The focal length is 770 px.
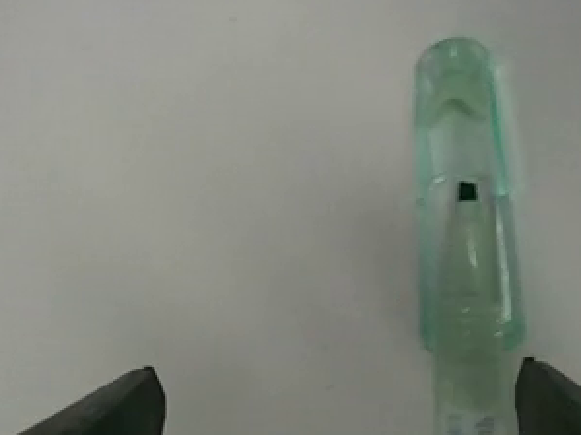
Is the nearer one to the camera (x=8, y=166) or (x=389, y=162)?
(x=389, y=162)

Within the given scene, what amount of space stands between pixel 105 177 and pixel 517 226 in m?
0.135

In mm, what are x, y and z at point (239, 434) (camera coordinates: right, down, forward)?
(-15, 66, 232)

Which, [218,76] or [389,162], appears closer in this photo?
[389,162]

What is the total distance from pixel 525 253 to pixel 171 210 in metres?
0.111

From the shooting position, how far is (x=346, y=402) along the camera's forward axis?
0.218m

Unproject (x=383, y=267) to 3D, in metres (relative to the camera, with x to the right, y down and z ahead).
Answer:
(0.027, 0.014, 0.216)

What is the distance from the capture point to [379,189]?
0.219 meters

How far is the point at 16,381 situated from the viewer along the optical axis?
270 mm

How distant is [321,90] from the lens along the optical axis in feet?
0.751

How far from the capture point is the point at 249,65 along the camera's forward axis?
0.787 ft

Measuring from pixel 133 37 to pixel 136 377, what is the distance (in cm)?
15.0

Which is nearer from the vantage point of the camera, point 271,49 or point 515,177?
point 515,177

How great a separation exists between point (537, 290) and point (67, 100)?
0.548 feet

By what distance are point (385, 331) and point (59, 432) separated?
0.121 metres

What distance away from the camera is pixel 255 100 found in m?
0.238

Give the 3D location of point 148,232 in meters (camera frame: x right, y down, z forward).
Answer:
(-0.045, 0.005, 0.251)

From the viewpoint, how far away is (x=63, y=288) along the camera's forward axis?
264mm

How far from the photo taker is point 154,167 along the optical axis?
0.827 ft

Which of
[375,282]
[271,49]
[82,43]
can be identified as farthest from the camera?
[82,43]

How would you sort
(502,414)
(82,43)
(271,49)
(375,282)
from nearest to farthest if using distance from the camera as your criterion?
(502,414), (375,282), (271,49), (82,43)

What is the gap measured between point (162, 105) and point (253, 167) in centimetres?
3.9

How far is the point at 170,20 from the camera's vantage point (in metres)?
0.253
